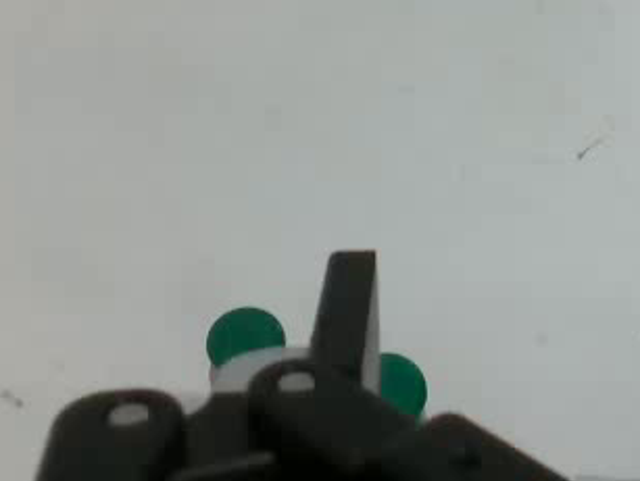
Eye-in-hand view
Q1. Depth of the spot at pixel (71,57) from the viewer? Write numbers in words.
A1. Eighty-six centimetres.

Q2. What's the depth to the spot at pixel (115,336)? Write numbers in words.
A2. Seventy-two centimetres.

Q3. Point to any green caps.
A3. (242,334)

